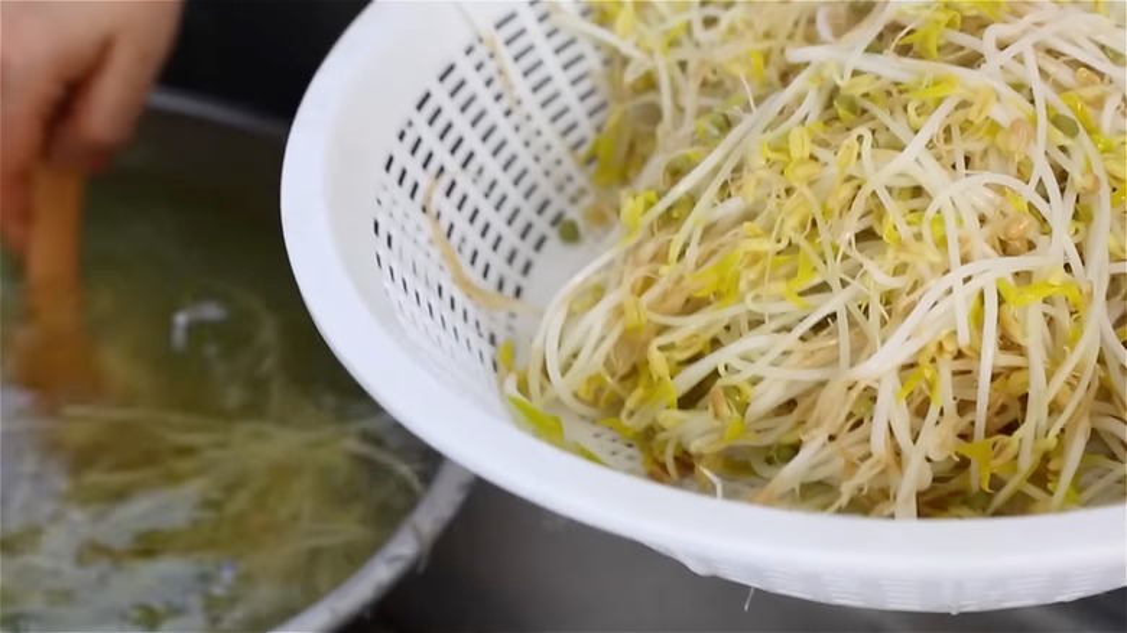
Input: Measure the wooden spoon near x=54, y=296 to the wooden utensil handle near x=54, y=243, straight line. I need it in cm. Round it. Answer in JSON.
Output: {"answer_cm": 3}
Input: I'm wondering whether the wooden utensil handle near x=54, y=243 is less wide than 3 centimeters. Answer in JSON.
Output: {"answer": true}
